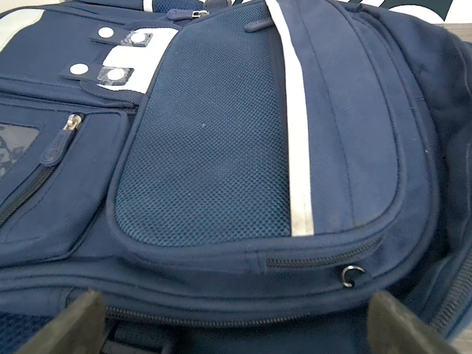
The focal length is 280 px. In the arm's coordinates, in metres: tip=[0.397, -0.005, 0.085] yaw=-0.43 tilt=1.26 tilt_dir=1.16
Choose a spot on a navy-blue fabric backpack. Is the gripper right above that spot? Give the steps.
Navy-blue fabric backpack: at (239, 166)
Spot straight below the gripper: (233, 343)
Error right in the image ≈ 0.007 m
Error up in the image ≈ 0.070 m
Image right, in the arm's axes = (cos(yaw), sin(yaw)) = (cos(-0.43), sin(-0.43)) = (0.909, -0.417)
Image up, in the arm's axes = (-sin(yaw), cos(yaw)) = (0.417, 0.909)
Move = error right * image right + error up * image up = 0.007 * (0.909, -0.417) + 0.070 * (0.417, 0.909) = (0.036, 0.061) m
New position = tip + move = (0.397, -0.005) + (0.036, 0.061) = (0.433, 0.056) m
Distance to move = sqrt(0.036^2 + 0.061^2) = 0.071 m
Lined up (within 0.02 m)? 0.071 >= 0.02, so no
